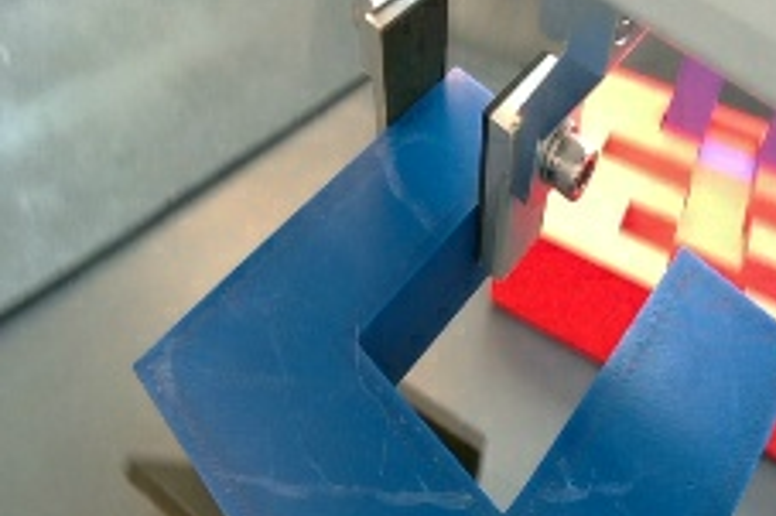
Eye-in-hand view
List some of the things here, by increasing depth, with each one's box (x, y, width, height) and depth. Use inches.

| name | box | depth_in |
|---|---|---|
| purple block | [663, 58, 62, 82] | 15.4 |
| purple block | [697, 140, 58, 45] | 16.3 |

